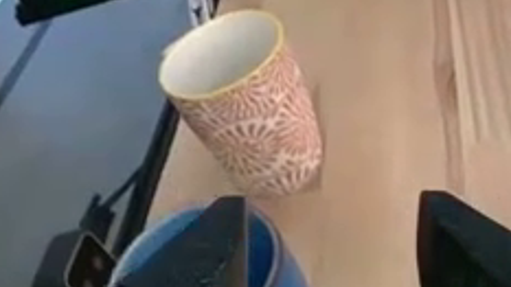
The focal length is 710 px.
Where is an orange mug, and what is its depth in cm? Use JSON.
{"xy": [259, 88], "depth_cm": 42.2}
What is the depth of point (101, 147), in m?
2.17
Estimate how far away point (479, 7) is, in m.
0.56
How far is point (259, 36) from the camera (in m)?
0.46
